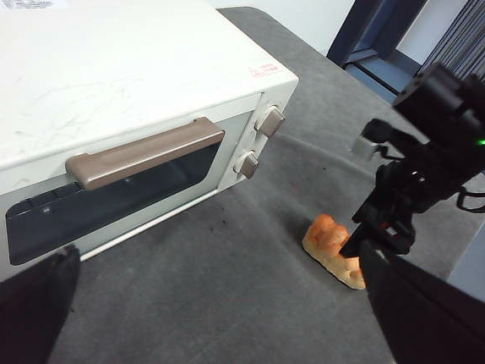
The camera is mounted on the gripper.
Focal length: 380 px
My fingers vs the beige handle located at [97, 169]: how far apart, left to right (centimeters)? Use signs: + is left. 8.9
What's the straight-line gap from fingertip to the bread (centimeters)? 42.0
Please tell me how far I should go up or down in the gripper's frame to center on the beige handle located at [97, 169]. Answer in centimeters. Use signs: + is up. -3.0
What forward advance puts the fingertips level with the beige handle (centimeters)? 14.8
